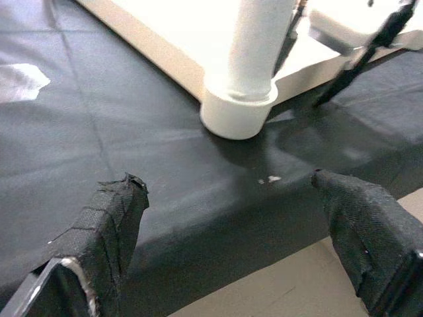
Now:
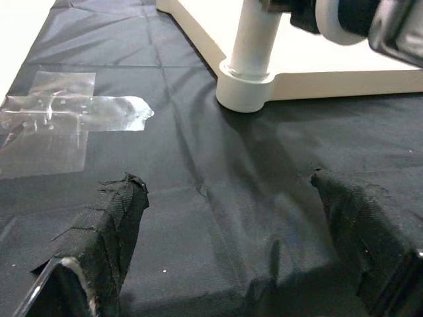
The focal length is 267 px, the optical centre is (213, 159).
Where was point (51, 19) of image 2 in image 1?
out of view
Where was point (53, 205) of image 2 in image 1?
out of view
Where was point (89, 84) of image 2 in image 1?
out of view
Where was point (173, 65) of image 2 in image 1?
[70, 24]
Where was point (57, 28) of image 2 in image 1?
out of view
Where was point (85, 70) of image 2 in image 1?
out of view
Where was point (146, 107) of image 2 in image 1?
[34, 71]
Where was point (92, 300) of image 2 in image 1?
on the gripper
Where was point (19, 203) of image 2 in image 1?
out of view
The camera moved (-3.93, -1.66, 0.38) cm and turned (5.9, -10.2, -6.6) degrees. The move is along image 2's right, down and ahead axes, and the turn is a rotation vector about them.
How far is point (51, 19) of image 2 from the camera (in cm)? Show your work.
In image 1: out of view, so can't triangulate
Depth ≈ 38.7 cm
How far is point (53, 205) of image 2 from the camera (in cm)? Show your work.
In image 1: out of view, so can't triangulate
Depth ≈ 16.4 cm
